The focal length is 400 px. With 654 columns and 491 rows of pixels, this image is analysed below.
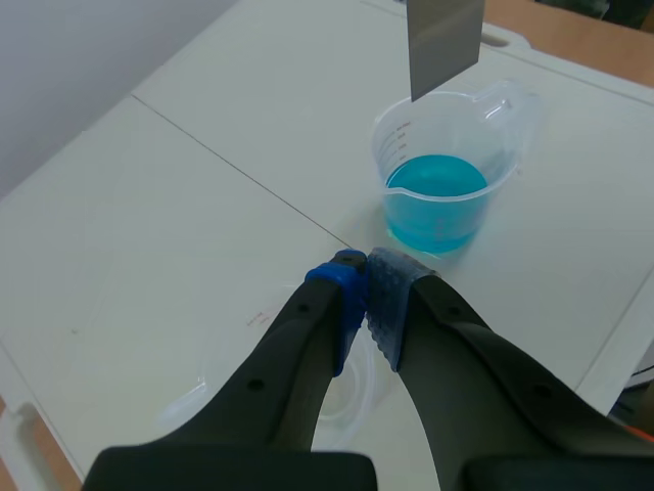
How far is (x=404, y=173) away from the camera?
31.5cm

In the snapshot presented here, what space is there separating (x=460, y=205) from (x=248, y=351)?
18.4cm

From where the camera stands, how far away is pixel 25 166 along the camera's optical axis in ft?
1.830

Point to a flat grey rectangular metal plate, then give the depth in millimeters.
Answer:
(444,42), 192 millimeters

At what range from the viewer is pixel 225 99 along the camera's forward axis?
432mm

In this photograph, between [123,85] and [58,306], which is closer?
[58,306]

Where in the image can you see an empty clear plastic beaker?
[190,400]

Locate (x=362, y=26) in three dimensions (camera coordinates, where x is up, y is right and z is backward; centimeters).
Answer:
(25.4, 3.5, -44.5)

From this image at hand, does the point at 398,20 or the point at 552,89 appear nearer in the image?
the point at 552,89

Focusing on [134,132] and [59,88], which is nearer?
[134,132]

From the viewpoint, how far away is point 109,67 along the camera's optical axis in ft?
1.891

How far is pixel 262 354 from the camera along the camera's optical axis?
77 mm

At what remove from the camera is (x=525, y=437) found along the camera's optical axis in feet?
0.202

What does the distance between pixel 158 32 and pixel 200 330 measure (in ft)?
1.688

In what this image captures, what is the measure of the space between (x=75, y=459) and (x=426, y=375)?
305mm

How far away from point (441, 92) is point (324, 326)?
0.763 ft

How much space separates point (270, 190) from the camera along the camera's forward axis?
367 millimetres

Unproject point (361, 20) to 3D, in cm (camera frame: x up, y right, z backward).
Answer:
(26.2, 3.5, -45.0)

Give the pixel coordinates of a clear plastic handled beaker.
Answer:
(441,133)

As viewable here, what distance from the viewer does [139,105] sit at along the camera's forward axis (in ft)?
1.495
